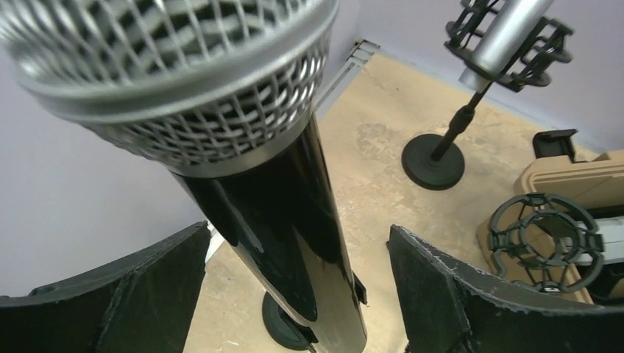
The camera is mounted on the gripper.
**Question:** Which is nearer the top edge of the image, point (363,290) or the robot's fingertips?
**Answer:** the robot's fingertips

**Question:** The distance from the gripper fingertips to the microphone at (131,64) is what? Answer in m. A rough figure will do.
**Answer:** 0.11 meters

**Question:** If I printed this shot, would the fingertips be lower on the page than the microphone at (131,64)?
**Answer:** yes

